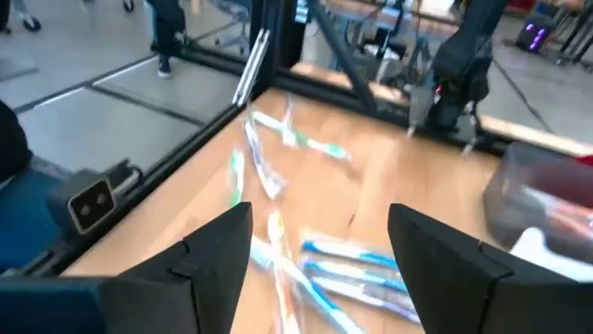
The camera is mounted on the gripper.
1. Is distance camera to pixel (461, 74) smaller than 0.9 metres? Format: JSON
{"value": true}
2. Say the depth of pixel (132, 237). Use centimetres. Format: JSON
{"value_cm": 30.5}
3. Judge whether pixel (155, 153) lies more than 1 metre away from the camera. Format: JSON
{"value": true}
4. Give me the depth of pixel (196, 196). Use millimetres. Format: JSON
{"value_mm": 364}
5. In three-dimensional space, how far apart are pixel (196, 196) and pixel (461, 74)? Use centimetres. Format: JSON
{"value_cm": 44.7}
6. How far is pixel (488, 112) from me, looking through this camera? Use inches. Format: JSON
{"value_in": 114.3}
